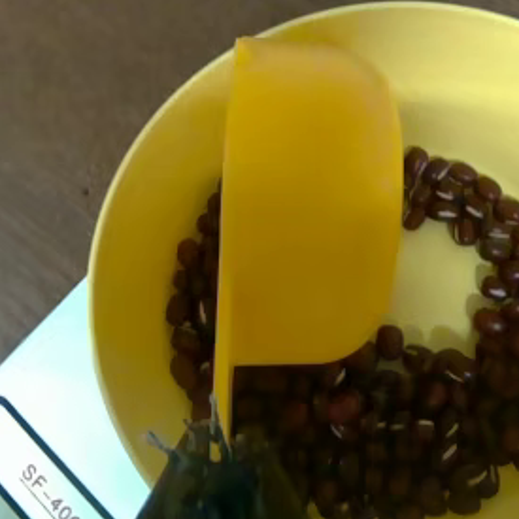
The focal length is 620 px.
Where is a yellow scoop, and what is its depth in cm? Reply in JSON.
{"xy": [310, 170], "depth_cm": 11.0}
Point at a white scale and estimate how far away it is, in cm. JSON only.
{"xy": [17, 497], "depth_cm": 17.2}
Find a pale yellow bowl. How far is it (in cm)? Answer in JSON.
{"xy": [516, 104], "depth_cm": 13.7}
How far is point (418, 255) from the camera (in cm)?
15.9
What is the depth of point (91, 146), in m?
0.232
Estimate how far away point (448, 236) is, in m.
0.159
